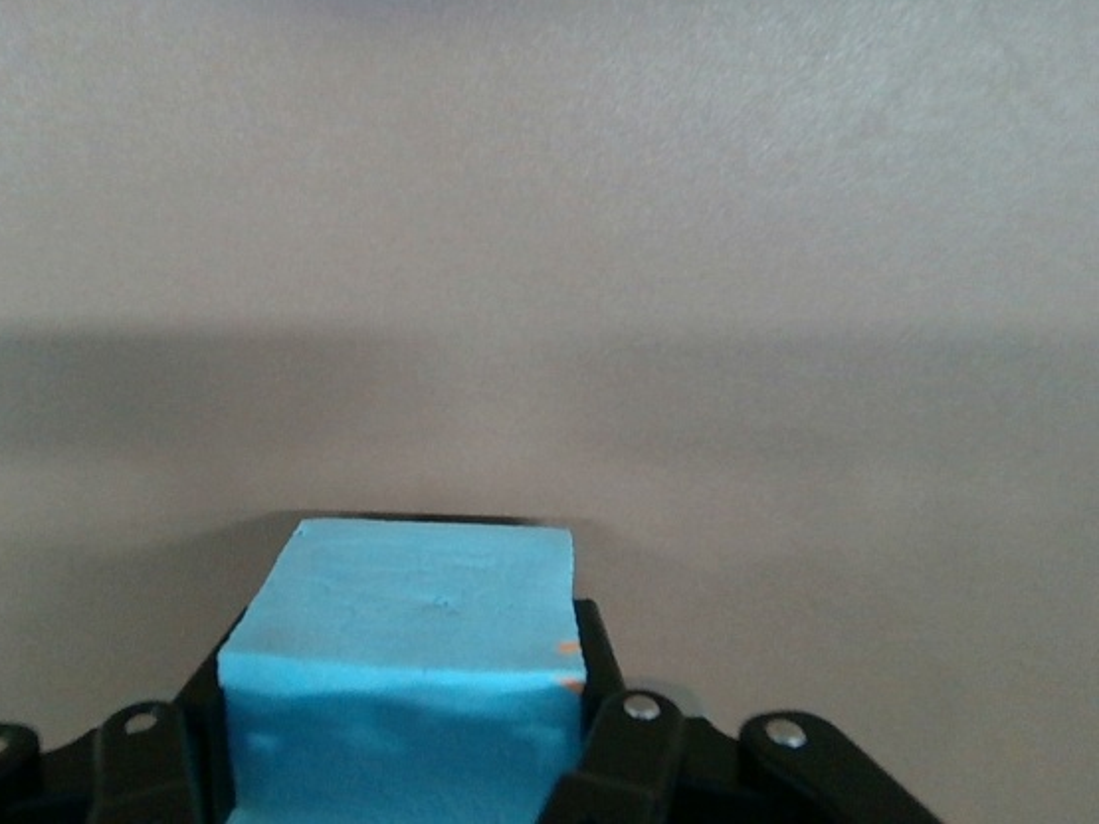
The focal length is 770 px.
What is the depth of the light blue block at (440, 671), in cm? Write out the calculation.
True size ~ 5.8 cm
Endpoints: (220, 671), (583, 671)
Size in pixels = 583 - 220 = 363 px
Distance = focal length * true size / size in pixels = 770 * 5.8 / 363 = 12.3 cm
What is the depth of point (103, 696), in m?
0.199
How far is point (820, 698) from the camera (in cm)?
19.5
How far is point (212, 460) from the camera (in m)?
0.186
